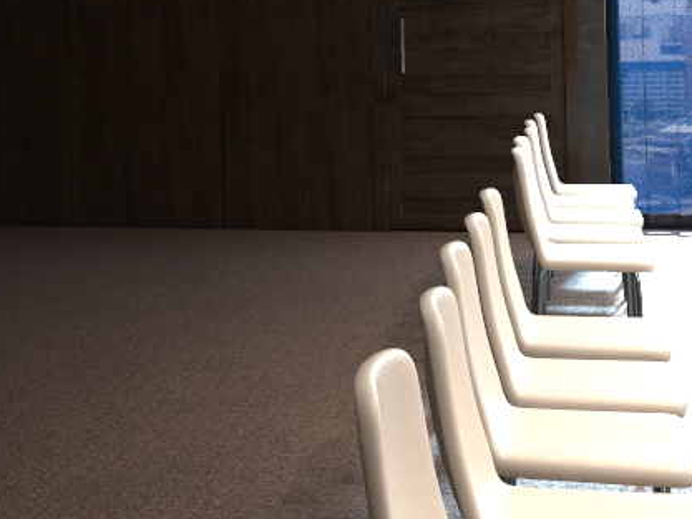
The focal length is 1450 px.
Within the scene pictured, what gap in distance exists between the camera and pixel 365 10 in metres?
10.0

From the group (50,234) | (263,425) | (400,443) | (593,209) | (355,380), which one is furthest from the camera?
(50,234)

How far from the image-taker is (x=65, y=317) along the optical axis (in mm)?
7322

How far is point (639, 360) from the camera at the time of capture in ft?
14.6

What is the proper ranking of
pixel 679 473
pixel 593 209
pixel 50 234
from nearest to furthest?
1. pixel 679 473
2. pixel 593 209
3. pixel 50 234

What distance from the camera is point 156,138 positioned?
34.2 feet

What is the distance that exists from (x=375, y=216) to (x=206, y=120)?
1375 mm

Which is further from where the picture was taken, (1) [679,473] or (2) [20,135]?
(2) [20,135]

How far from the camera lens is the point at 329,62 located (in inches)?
399

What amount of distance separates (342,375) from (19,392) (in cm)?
131

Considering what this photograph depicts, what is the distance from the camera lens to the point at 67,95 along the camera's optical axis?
1051cm

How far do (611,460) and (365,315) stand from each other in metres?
4.05

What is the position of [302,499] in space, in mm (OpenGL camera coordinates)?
(-138, -709, -4568)

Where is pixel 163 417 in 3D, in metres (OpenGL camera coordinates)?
(-0.68, -0.57, -5.49)

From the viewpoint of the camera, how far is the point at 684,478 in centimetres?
328

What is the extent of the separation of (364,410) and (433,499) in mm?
404

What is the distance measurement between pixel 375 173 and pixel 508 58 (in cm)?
121

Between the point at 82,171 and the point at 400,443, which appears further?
the point at 82,171

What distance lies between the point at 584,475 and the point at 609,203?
4820 millimetres

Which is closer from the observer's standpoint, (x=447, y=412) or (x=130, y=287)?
(x=447, y=412)

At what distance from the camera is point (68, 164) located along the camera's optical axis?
10583 mm

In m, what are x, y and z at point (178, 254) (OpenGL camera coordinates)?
(-1.07, 0.03, -9.32)

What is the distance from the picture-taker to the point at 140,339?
269 inches
